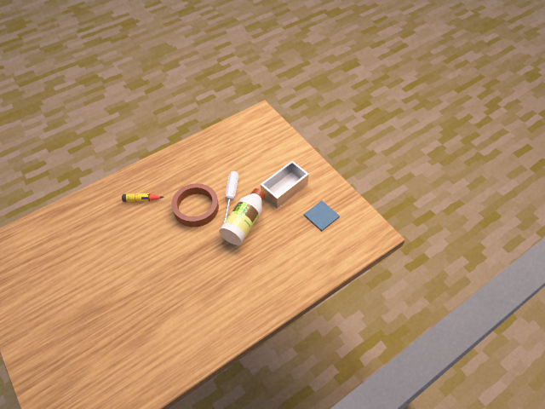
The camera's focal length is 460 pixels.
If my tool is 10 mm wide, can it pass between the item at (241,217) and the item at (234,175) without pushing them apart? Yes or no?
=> no
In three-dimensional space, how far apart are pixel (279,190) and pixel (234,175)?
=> about 106 mm
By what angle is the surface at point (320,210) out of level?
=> about 0°
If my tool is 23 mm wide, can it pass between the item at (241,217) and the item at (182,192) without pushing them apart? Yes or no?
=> yes
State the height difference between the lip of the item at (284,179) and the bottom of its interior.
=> about 34 mm
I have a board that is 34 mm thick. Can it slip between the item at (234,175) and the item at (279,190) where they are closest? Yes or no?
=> yes
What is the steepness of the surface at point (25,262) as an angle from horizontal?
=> about 0°
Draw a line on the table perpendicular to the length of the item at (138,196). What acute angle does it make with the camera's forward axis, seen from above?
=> about 1°
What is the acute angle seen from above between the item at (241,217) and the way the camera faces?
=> about 27°
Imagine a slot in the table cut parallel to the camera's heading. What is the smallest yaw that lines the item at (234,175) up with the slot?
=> about 6°
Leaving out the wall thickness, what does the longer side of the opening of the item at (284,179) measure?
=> about 89 mm
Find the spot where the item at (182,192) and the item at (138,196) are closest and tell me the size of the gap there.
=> about 26 mm
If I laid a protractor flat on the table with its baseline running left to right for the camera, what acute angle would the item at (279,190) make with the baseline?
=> about 43°
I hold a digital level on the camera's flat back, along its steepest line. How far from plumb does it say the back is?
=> about 55°
